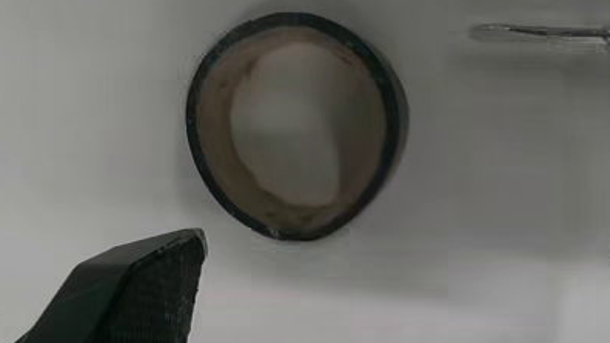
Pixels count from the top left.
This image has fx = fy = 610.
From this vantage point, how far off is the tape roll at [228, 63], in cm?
Its depth is about 12.4 centimetres.

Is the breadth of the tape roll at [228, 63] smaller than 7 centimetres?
Yes

